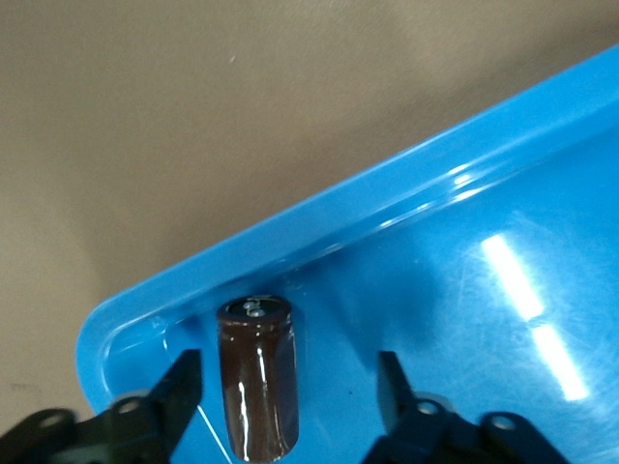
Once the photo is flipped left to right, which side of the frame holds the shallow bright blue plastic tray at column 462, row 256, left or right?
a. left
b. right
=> a
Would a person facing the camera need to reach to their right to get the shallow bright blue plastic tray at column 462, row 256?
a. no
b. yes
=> a
